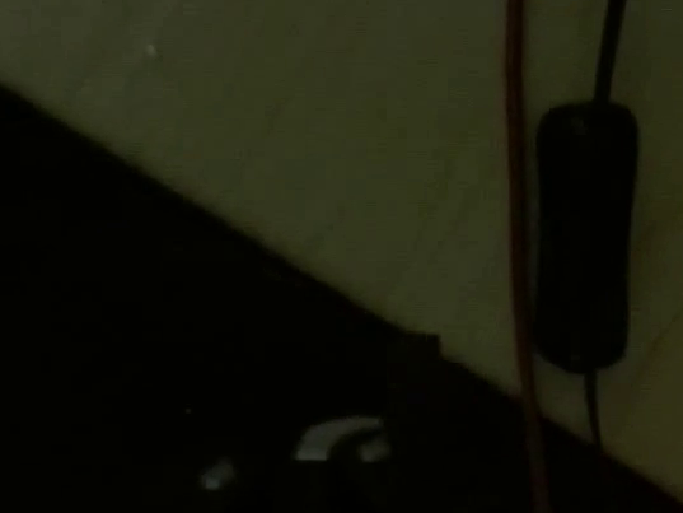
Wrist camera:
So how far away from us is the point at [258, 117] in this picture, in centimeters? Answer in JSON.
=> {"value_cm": 19.6}
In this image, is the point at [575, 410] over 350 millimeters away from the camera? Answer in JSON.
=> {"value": false}
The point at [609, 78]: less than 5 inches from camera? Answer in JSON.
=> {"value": false}
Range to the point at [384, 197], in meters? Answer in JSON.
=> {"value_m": 0.206}
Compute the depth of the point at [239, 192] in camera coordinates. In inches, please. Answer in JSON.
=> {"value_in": 7.9}
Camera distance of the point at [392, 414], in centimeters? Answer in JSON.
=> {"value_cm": 13.2}
